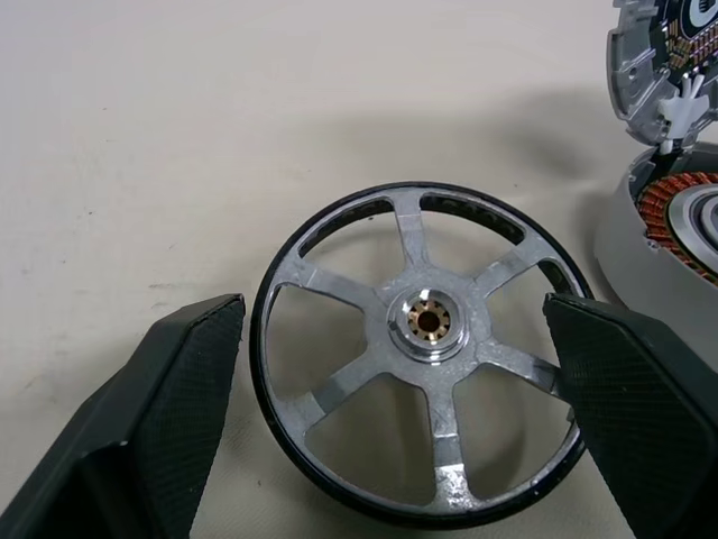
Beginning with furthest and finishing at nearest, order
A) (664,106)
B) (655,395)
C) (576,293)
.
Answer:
1. (664,106)
2. (576,293)
3. (655,395)

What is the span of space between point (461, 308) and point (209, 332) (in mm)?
59

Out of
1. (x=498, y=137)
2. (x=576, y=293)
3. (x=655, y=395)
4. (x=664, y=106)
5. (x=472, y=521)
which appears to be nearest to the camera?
(x=655, y=395)

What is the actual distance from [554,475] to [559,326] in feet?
0.104

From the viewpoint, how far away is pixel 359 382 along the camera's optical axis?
101 mm

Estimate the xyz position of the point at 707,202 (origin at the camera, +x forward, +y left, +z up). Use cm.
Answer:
(14.0, -11.1, 2.2)

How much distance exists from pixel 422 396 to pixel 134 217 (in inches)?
4.65

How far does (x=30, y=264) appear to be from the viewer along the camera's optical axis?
144mm

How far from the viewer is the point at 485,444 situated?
11.0 cm

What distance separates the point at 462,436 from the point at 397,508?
1.16 inches

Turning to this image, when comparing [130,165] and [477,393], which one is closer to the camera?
[477,393]

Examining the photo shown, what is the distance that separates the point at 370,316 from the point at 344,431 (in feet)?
0.100

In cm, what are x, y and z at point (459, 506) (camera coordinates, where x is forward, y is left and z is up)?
(8.9, -2.0, -4.8)

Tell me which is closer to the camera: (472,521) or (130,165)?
(472,521)

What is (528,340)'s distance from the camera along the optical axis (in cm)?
12.9

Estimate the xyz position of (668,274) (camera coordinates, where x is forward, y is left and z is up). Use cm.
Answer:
(12.6, -8.9, -0.1)

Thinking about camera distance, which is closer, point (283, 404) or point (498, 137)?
point (283, 404)

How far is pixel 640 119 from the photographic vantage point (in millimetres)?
148

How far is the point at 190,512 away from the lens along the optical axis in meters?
0.070

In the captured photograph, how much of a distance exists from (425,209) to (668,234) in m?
0.077

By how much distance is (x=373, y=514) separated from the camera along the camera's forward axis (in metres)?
0.089

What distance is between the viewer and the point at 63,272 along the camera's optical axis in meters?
0.142

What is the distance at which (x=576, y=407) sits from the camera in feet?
0.288
